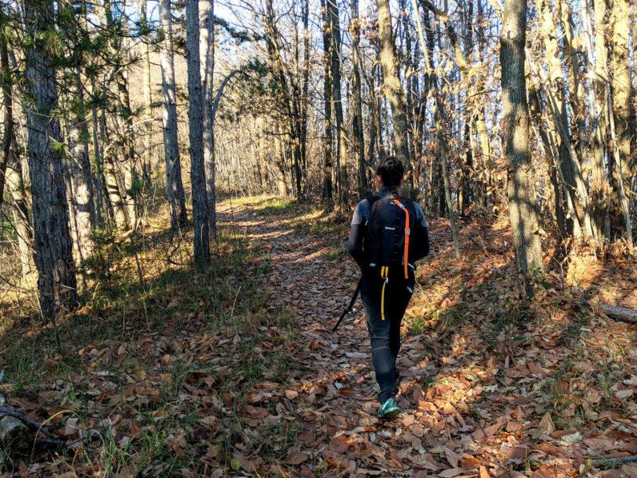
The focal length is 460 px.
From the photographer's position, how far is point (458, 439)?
157 inches

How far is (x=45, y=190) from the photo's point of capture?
6.82 metres

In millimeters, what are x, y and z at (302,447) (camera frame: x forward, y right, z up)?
(3742, -124, -1637)

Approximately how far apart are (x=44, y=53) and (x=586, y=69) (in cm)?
780

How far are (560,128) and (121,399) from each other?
273 inches

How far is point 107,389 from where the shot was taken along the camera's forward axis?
408 cm

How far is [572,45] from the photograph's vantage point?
294 inches

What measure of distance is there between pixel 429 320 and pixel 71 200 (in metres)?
8.10

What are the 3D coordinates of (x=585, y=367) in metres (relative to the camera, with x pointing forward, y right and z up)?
(4.56, 2.57, -1.23)

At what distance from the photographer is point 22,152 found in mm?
5794

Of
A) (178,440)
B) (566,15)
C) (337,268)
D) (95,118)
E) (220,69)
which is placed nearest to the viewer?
(178,440)

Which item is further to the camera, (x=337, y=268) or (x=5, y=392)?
(x=337, y=268)

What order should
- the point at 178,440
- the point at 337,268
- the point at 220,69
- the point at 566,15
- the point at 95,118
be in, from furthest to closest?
the point at 220,69, the point at 337,268, the point at 566,15, the point at 95,118, the point at 178,440

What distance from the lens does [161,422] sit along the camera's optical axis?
3.65m

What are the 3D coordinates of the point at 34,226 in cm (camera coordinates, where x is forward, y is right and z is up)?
(691, -427, 19)

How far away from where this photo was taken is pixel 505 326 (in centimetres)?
580

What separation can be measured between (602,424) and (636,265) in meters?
4.06

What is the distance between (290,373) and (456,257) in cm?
488

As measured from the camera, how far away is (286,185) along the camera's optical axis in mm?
24069

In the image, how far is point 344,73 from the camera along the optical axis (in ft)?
49.2

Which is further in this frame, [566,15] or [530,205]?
[566,15]

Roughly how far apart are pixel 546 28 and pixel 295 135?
13.7 m

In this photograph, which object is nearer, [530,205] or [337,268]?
[530,205]
